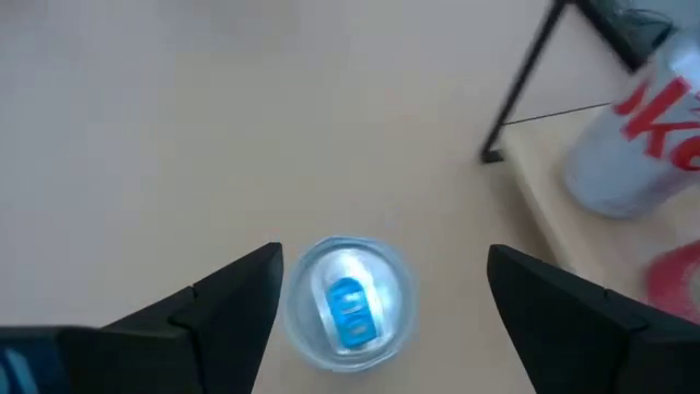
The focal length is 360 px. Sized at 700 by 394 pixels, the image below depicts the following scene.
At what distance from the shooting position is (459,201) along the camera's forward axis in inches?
11.51

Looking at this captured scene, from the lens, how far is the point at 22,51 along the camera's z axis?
15.60 inches

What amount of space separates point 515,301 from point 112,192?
1.079 ft

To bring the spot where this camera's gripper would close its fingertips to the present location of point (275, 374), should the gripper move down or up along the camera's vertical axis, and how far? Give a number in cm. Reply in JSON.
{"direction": "down", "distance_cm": 9.4}

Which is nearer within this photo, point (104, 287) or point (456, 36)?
point (104, 287)

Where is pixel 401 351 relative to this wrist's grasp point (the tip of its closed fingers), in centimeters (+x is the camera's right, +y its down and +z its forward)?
(2.0, 8.2, 12.5)

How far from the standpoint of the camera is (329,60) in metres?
0.379

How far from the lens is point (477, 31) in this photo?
40.8 cm

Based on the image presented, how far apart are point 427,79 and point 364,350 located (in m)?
0.303

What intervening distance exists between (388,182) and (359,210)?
0.038 m

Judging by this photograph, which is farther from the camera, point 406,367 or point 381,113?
point 381,113

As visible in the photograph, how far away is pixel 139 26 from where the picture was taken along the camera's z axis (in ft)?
1.368

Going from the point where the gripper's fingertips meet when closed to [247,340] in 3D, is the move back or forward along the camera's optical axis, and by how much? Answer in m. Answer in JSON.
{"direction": "back", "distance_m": 0.029}

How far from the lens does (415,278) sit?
0.259 m

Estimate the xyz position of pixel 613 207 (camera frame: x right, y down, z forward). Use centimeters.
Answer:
(17.5, 0.6, 23.9)

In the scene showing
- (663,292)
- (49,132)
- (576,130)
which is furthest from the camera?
(49,132)

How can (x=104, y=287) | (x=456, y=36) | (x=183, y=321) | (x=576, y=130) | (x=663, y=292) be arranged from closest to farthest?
(x=183, y=321) → (x=663, y=292) → (x=104, y=287) → (x=576, y=130) → (x=456, y=36)

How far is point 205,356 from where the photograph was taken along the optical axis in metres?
0.062

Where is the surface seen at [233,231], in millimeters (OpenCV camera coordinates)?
(-95, 25, 276)

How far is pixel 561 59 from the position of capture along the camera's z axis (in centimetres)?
39.2

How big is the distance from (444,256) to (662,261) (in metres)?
0.135

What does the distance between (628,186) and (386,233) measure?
0.160 metres

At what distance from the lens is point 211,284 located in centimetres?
7.6

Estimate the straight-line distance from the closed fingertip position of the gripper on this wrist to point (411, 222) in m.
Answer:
0.174

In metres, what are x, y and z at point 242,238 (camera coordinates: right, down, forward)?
(-0.087, 0.030, 0.273)

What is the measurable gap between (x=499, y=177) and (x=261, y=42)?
0.295 metres

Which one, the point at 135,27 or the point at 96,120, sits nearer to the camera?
the point at 96,120
